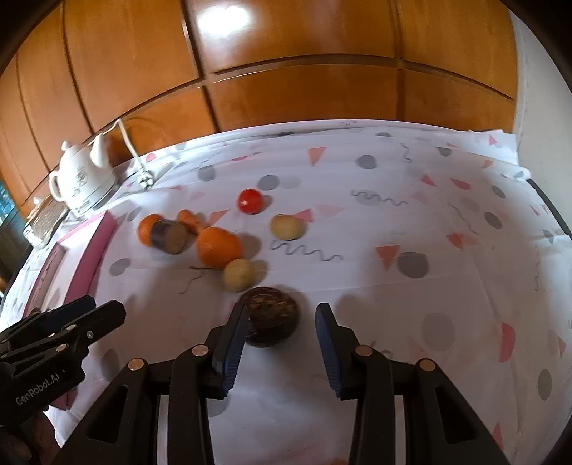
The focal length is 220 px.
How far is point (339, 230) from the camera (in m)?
0.206
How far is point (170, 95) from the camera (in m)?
0.341
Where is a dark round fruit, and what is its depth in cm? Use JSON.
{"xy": [274, 317], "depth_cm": 13.4}
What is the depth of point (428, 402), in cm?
4.4
